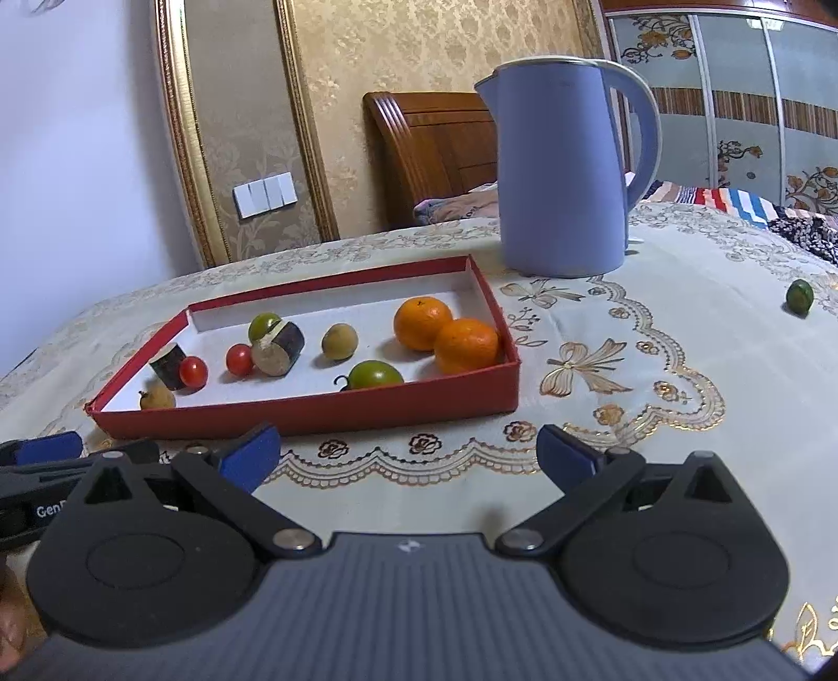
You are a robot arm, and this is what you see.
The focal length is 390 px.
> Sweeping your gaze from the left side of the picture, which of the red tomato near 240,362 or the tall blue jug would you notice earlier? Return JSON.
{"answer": "the red tomato"}
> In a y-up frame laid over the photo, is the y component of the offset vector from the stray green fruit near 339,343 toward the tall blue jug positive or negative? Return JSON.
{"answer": "positive"}
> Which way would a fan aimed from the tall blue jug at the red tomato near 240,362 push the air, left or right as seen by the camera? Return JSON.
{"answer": "left"}
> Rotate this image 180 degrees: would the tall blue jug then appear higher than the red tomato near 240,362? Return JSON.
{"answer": "no"}
